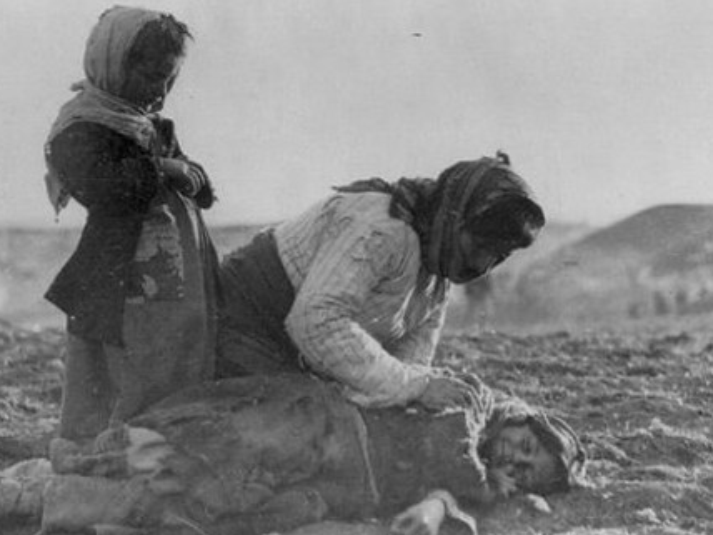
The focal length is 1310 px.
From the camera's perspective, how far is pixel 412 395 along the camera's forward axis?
4.10 metres

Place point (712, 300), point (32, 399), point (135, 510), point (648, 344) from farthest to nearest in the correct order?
point (712, 300) → point (648, 344) → point (32, 399) → point (135, 510)

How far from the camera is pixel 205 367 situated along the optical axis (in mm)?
4215

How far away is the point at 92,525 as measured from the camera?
152 inches

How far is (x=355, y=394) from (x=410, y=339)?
0.45 meters

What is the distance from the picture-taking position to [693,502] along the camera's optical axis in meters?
4.60

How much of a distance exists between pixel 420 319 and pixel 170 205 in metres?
0.93

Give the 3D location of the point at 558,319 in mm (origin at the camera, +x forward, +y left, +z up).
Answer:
(13280, -2043, -520)

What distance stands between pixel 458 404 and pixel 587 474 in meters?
0.96

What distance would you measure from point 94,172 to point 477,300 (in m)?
10.4

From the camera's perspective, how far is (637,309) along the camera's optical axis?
1314 cm

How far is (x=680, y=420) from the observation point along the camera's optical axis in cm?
605

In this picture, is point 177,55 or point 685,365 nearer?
point 177,55

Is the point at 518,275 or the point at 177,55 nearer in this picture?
the point at 177,55

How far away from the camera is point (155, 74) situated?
4.28 metres

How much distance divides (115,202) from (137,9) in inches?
26.4

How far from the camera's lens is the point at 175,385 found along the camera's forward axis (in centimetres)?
419

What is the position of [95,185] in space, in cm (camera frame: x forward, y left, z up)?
(405, 81, 25)

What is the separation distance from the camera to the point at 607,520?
429 cm

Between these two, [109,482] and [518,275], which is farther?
[518,275]

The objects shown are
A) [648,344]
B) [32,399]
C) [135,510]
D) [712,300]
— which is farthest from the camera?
[712,300]

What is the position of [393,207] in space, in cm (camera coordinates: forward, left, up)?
(415, -12, 19)

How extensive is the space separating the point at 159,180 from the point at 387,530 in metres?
1.29
